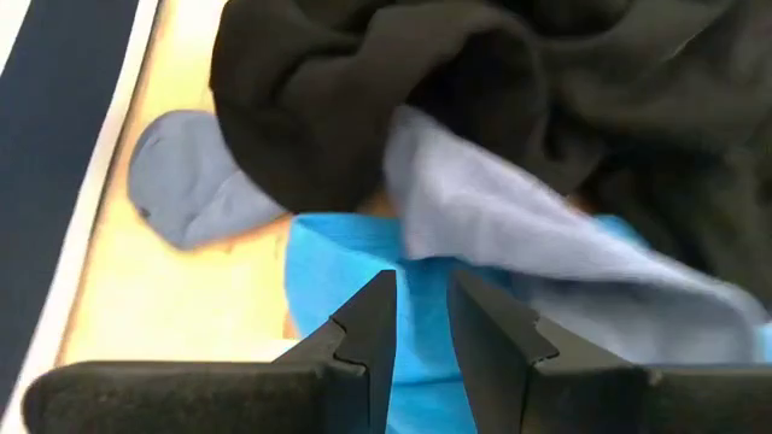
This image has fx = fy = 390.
Input: what correction lines the end effector up with the big black garment at [609, 91]? horizontal and vertical
[1] 2.7 inches right, 2.0 inches down
[2] 2.7 inches left, 2.0 inches up
[3] 2.7 inches left, 2.0 inches down
[4] 2.7 inches right, 2.0 inches up
Output: 4
Input: Along the gripper's axis, how far is the big black garment at [609, 91] ahead of the jaws?
[1] 2.1 inches
[2] 1.4 inches
Output: 1
